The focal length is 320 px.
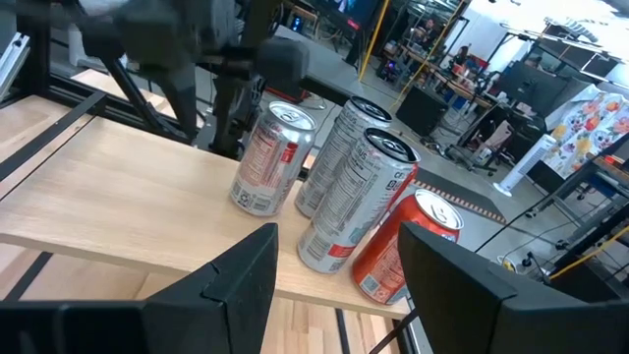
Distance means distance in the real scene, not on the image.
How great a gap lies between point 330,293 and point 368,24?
2.686ft

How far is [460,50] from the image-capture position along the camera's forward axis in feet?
14.282

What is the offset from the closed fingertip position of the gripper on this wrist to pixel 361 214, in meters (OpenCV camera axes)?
(0.037, 0.017, 0.202)

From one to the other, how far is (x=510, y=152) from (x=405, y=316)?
14.193 feet

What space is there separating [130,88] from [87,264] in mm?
338

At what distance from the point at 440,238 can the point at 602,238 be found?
357.5 centimetres

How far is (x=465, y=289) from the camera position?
0.224ft

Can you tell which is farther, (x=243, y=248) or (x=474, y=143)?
(x=474, y=143)

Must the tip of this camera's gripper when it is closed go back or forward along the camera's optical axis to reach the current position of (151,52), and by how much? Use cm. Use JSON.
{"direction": "forward", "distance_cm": 11.9}

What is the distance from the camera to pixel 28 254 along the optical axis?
0.368 m

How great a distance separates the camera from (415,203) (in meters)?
0.303

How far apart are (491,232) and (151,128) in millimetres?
3075

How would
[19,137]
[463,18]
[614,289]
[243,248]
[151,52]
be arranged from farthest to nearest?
[463,18]
[614,289]
[19,137]
[151,52]
[243,248]

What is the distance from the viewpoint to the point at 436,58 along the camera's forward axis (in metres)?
4.465

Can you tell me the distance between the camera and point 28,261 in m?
0.363

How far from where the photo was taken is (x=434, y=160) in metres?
3.823

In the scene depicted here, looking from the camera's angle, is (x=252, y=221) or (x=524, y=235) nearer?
(x=252, y=221)

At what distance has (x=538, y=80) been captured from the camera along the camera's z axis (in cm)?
356.6

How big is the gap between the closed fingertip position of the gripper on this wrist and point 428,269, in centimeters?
3.3

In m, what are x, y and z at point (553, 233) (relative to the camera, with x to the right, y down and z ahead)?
(2.705, 0.621, 3.532)

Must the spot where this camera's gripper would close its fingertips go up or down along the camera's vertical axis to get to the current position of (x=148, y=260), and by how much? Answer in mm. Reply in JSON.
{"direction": "down", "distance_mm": 51}

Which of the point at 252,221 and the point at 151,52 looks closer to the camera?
the point at 151,52

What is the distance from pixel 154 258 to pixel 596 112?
179.57 inches

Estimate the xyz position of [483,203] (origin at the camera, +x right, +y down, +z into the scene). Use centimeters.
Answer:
(182.3, 26.7, 338.6)

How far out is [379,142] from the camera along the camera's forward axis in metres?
0.293

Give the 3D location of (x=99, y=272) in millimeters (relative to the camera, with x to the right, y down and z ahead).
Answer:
(-261, 116, 387)

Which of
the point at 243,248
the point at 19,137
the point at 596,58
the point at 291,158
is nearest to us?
the point at 243,248
